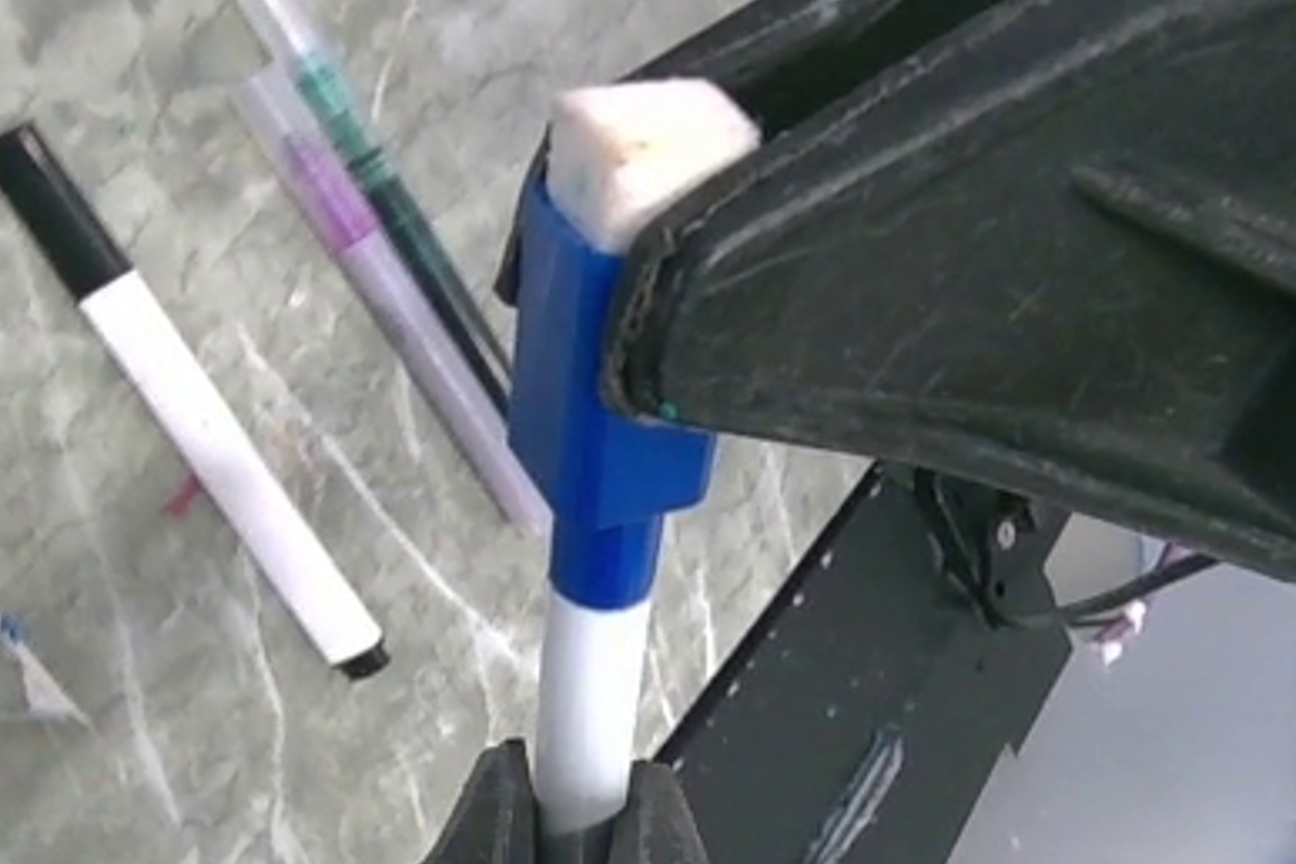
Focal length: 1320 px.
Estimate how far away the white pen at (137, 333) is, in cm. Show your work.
Actual span ≈ 12.1 cm
Endpoints: (1, 137), (374, 672)
Apparent span = √((374 - 1)² + (672 - 137)²) = 652 px
Distance from the camera = focal length · actual span / apparent span = 1320 · 12.1 / 652 = 24.5 cm
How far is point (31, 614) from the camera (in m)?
0.236
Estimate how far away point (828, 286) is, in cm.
9.0
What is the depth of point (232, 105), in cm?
27.2
